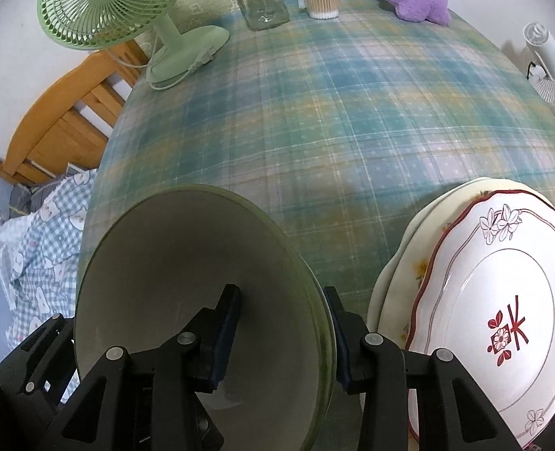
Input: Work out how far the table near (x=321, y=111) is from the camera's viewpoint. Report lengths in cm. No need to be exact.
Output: 21
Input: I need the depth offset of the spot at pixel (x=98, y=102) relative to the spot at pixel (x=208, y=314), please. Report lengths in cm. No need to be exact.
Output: 38
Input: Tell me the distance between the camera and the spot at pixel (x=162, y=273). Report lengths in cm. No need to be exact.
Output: 12
